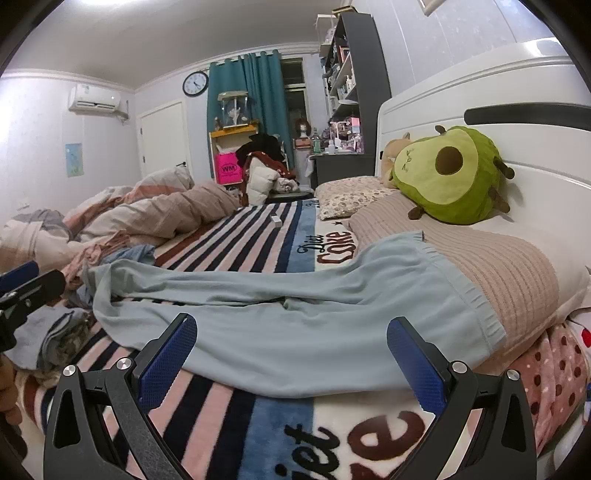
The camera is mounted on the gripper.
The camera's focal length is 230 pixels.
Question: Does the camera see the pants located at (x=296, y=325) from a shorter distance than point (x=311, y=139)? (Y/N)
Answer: Y.

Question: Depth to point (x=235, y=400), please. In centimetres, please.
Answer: About 22.3 cm.

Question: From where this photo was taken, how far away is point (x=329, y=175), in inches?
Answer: About 57.5 in.

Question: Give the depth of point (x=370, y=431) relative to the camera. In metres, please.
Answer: About 0.164 m.

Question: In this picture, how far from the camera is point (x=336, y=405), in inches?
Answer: About 8.1 in.

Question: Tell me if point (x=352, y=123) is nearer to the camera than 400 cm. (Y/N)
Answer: Y.

